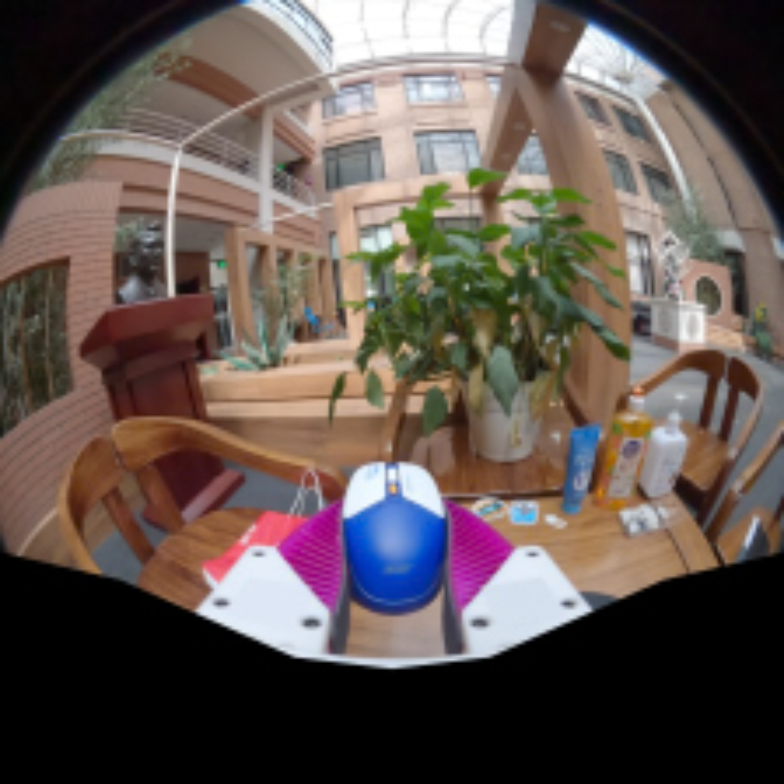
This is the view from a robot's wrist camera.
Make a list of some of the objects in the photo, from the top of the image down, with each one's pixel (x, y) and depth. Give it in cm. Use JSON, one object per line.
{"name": "wooden podium", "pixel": [145, 355], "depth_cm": 100.6}
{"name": "orange soap bottle", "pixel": [628, 432], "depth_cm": 37.1}
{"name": "blue tube", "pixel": [582, 456], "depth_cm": 40.9}
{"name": "blue sticker", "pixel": [523, 512], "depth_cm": 46.6}
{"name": "red paper bag", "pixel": [267, 530], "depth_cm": 65.1}

